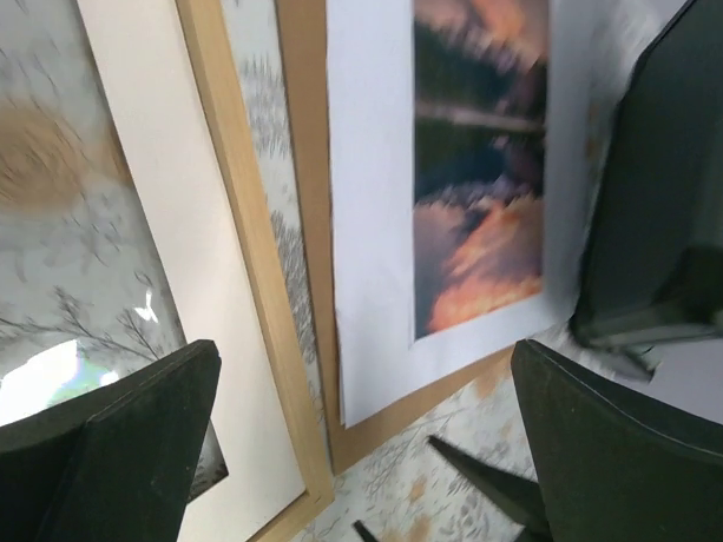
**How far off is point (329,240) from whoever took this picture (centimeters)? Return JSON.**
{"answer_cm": 28.4}

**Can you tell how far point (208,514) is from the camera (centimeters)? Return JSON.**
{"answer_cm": 23.7}

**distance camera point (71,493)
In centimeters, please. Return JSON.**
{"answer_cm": 7.5}

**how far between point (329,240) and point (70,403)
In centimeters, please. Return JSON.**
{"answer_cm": 19.9}

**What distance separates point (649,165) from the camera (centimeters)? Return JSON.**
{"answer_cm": 44.9}

